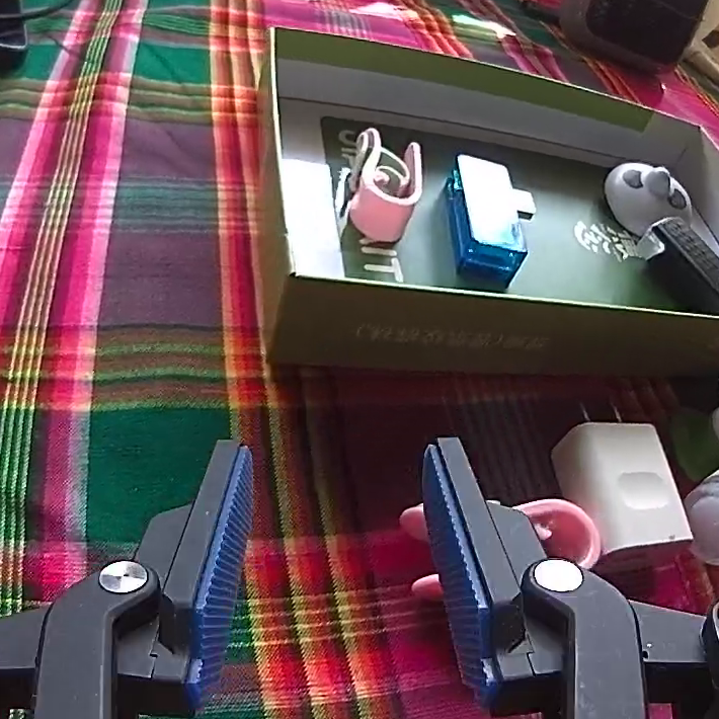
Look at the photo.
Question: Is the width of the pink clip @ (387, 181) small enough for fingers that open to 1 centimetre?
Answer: nope

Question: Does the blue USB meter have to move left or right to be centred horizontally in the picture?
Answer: left

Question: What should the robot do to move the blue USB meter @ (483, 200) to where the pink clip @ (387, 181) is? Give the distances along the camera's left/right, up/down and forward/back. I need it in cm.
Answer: left: 3.6 centimetres, up: 0.5 centimetres, back: 0.8 centimetres

